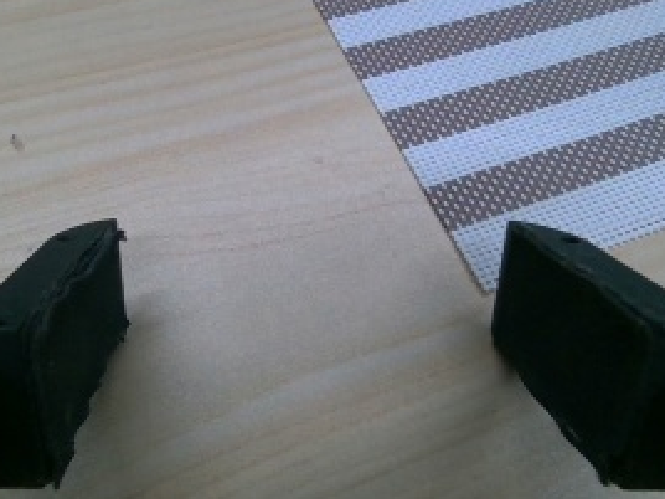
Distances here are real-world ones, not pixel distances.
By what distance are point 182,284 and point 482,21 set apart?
0.356ft

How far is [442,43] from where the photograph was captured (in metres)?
0.14

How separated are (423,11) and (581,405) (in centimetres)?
11.5

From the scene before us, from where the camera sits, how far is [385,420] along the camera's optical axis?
100 mm

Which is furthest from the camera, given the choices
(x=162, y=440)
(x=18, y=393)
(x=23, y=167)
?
(x=23, y=167)

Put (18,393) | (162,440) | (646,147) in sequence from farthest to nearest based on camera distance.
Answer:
(646,147)
(162,440)
(18,393)

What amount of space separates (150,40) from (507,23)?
0.10 m

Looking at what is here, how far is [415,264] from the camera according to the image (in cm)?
11.5

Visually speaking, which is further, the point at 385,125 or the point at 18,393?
the point at 385,125

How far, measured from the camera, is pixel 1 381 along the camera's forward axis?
59 mm

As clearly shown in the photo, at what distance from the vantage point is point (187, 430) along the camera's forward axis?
0.311 ft

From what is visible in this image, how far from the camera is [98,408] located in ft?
0.31

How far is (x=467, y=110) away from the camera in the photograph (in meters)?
0.14

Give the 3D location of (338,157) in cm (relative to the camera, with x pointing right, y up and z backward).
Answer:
(0.1, 2.1, -12.5)

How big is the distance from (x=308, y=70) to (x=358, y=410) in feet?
0.28

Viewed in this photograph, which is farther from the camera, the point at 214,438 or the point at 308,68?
the point at 308,68

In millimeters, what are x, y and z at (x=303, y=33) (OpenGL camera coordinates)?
(-8, 58, -142)

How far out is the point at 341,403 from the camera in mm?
100

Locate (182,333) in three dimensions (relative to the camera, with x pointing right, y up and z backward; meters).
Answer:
(-0.029, -0.016, -0.102)

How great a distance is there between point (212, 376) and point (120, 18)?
102 mm

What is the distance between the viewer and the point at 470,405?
0.338 feet

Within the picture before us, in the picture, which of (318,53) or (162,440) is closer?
(162,440)

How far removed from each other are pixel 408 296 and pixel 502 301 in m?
0.02
